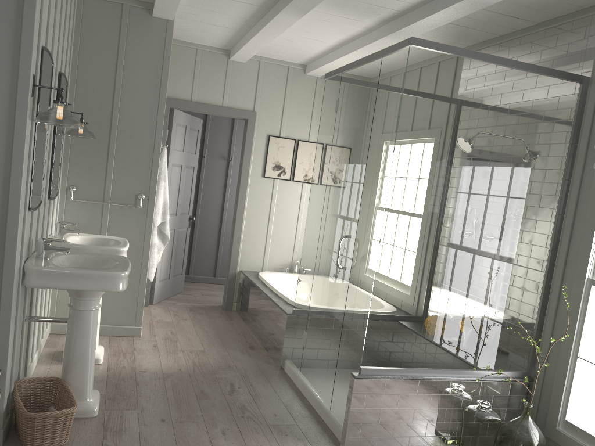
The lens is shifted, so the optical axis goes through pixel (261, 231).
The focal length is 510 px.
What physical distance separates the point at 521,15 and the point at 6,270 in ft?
11.4

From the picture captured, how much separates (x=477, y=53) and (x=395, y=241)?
3.77 ft

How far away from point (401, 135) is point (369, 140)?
0.31 metres

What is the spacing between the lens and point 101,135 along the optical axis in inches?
165

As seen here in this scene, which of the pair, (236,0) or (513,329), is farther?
(236,0)

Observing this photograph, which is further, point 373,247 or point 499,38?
point 499,38

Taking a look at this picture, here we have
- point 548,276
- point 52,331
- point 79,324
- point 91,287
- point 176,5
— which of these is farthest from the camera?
point 52,331

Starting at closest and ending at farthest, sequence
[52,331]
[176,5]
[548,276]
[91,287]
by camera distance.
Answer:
[91,287] < [548,276] < [176,5] < [52,331]

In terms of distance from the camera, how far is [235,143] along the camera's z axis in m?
6.83

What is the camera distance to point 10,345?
101 inches

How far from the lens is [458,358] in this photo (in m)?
3.14

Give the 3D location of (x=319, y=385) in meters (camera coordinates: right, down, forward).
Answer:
(0.40, 1.06, 3.50)

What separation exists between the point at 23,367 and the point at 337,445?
1.95 m

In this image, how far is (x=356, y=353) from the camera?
3039 mm

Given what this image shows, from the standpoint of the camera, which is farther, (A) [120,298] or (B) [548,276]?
(A) [120,298]

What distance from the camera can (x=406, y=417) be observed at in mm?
3047

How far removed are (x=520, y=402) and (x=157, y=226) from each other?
3.09 metres

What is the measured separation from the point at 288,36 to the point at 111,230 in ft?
7.60

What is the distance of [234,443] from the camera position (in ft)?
9.52

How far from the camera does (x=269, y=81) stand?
5.52m

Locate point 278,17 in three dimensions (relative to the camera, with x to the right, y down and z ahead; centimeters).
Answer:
(12, -157, 378)

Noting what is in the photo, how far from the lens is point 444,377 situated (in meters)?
3.08

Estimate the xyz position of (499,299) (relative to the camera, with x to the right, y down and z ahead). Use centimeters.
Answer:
(146, 42, 316)
